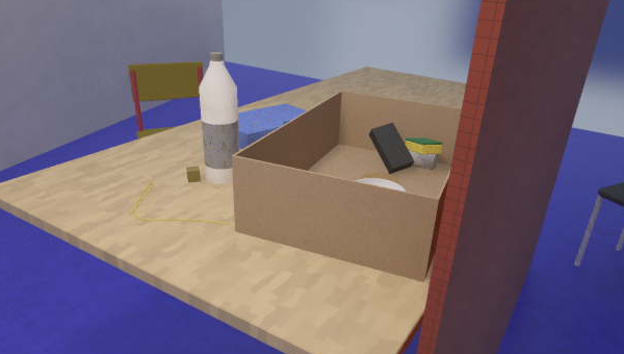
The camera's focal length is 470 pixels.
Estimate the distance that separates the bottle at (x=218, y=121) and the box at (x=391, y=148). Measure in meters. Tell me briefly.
Roughly 0.47 meters.

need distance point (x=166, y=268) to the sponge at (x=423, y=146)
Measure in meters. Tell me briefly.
Straight line: 0.71 meters.

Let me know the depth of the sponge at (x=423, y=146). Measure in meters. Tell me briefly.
Close to 1.23 meters.

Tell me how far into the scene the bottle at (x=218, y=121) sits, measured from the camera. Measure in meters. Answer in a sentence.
I'd say 1.13 meters.

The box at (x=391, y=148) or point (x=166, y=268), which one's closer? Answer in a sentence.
Point (x=166, y=268) is closer to the camera.

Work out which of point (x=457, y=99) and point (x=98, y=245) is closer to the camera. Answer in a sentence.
Point (x=98, y=245) is in front.

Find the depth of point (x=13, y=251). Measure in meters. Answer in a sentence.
I'd say 2.50 meters.

